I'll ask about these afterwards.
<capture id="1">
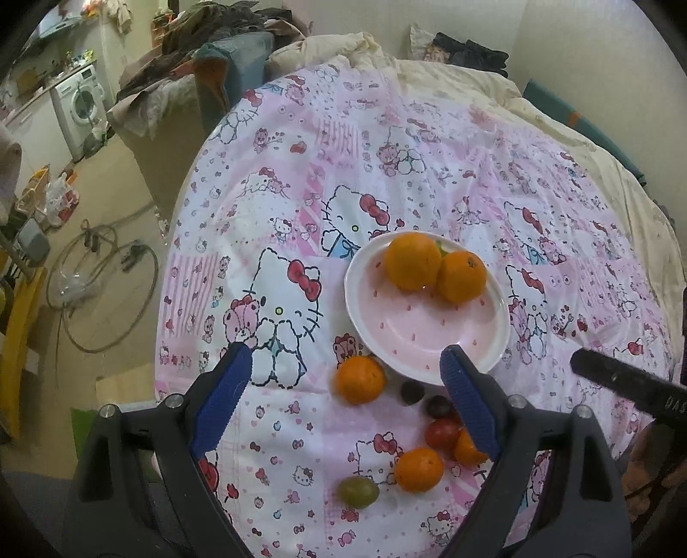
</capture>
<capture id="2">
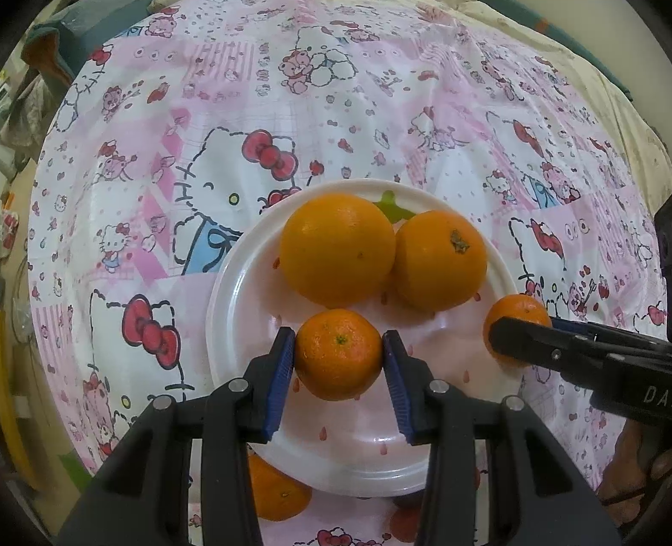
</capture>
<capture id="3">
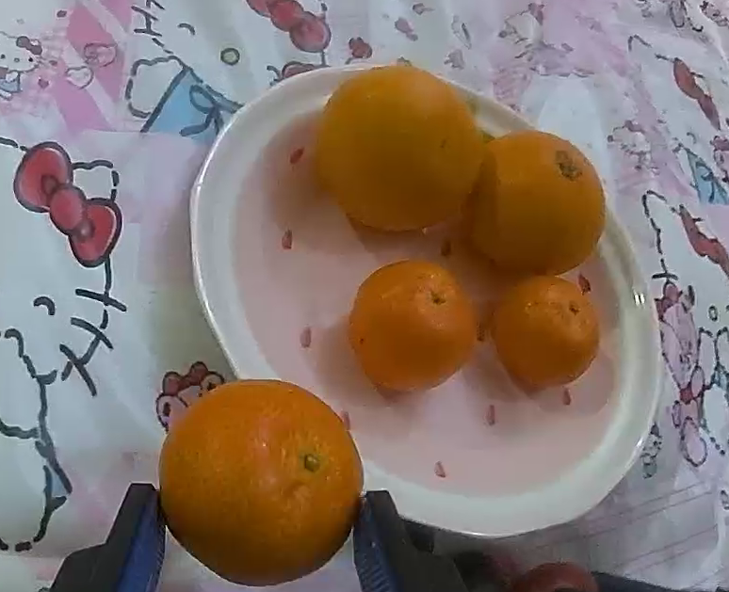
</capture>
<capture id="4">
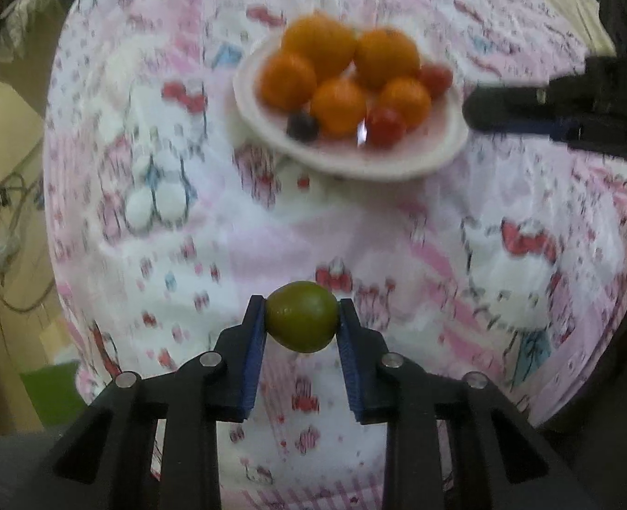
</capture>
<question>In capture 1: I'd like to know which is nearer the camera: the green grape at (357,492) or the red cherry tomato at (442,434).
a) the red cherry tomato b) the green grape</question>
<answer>b)</answer>
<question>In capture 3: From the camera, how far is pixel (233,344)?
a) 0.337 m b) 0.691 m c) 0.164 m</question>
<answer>c)</answer>
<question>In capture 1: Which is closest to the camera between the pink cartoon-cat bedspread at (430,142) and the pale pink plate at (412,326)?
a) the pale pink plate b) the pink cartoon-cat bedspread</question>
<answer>a)</answer>
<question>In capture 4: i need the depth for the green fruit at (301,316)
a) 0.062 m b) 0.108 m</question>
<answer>b)</answer>
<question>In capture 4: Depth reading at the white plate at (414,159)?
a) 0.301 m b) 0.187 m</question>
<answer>b)</answer>
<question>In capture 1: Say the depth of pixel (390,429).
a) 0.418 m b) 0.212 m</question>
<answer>b)</answer>
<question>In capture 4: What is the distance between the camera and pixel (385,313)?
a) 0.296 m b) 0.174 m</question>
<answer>b)</answer>
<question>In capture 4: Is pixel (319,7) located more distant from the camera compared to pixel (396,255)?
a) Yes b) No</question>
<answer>a)</answer>
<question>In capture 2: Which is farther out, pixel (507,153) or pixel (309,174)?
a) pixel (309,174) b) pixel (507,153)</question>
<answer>b)</answer>
